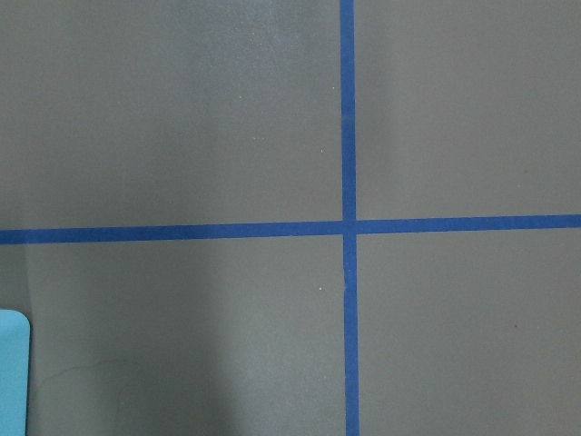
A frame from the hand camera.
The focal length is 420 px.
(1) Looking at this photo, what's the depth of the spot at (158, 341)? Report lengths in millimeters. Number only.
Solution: 300
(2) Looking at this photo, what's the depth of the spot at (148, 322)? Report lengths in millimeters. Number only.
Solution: 298
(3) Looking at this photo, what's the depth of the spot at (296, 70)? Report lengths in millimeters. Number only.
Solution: 297
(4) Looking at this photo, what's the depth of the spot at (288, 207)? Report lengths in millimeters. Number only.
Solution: 302
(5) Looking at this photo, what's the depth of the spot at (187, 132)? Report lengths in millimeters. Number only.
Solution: 294
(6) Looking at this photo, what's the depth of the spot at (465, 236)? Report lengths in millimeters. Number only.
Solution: 312
